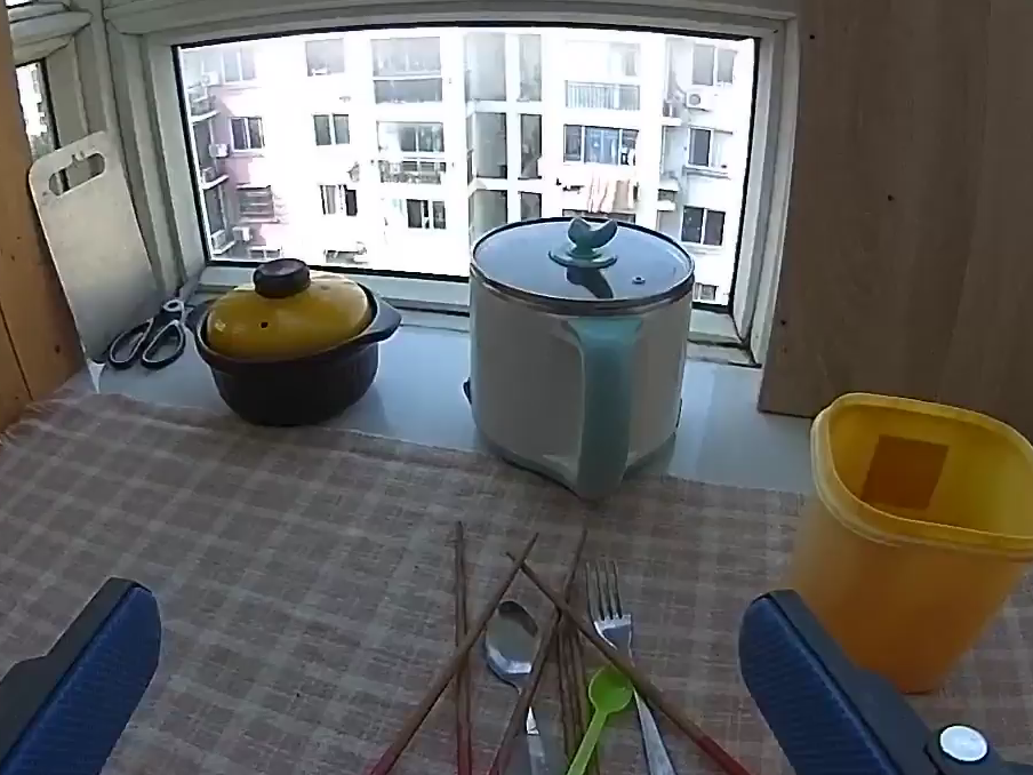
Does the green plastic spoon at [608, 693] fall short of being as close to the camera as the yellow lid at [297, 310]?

No.

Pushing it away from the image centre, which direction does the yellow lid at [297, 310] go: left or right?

Left.

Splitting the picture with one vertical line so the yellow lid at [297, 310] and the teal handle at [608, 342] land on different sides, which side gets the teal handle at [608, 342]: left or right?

Right.

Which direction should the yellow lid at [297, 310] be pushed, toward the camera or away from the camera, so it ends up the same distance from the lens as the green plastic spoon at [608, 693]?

Toward the camera.

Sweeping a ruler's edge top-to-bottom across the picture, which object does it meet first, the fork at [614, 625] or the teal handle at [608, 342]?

The teal handle.

